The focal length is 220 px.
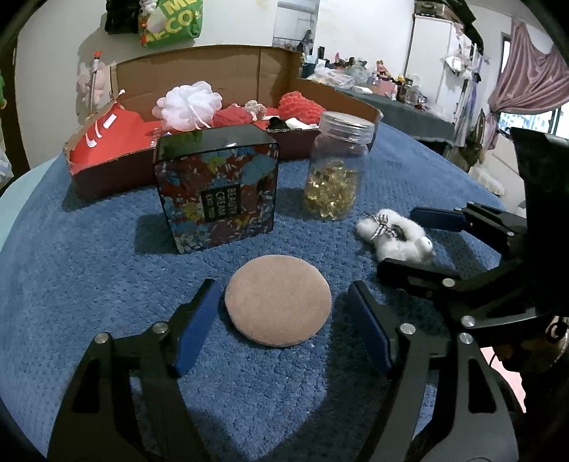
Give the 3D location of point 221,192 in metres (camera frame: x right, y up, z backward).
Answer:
(-0.033, 0.019, -0.117)

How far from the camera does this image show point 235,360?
0.286 ft

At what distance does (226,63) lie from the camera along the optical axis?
0.324 m

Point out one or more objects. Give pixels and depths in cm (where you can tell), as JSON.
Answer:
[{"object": "flowered cream box", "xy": [216, 188], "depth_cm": 11.4}, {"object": "white bath pouf", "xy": [188, 105], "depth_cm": 24.6}, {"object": "blue towel", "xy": [89, 270]}, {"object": "round pink powder puff", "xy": [278, 300], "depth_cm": 10.6}]

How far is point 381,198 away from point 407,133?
3.731 feet

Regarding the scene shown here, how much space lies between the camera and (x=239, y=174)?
11.4cm

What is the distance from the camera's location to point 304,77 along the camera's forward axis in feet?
3.533

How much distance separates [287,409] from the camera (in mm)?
71

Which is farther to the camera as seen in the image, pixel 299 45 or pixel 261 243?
pixel 299 45

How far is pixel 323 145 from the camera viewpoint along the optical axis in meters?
0.146

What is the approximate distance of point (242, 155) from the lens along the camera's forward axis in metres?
0.108

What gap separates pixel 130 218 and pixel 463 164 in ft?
8.811

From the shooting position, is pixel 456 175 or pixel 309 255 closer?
pixel 309 255

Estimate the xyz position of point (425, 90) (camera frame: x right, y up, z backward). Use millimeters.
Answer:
(1247, 1188, -1339)

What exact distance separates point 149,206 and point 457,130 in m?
2.476

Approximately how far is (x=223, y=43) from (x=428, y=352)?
143.0cm

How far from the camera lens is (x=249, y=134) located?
118 mm

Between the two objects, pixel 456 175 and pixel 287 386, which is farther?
pixel 456 175
